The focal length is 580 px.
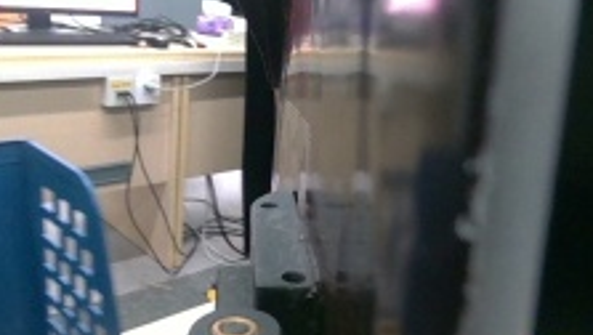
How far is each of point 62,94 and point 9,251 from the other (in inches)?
50.64

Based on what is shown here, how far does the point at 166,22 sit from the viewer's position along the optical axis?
2050mm

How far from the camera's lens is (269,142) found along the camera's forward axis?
168.9 cm

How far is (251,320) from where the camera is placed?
2.95 inches

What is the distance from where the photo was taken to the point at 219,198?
217.0 centimetres

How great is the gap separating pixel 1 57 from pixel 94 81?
0.240 metres

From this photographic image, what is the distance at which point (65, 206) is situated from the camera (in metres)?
0.284

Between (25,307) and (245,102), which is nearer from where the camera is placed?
(25,307)

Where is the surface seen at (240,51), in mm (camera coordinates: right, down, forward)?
(-181, -365, 1847)

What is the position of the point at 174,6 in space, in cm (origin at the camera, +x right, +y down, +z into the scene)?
(-101.7, -132.1, 476.1)

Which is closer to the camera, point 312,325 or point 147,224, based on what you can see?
point 312,325

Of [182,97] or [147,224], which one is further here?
[147,224]

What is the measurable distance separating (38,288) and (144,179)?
1452mm

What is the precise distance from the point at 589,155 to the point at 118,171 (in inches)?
47.53

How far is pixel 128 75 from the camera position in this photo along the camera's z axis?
5.208ft

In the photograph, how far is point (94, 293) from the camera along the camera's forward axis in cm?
27.5

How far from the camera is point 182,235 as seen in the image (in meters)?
1.921
